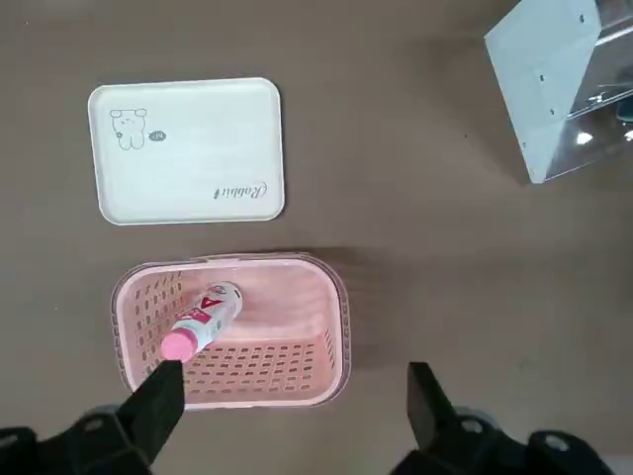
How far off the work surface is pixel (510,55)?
Approximately 53 millimetres

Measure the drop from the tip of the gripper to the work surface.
Approximately 477 millimetres

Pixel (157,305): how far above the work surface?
Approximately 92 millimetres

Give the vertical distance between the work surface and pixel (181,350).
Approximately 199 millimetres

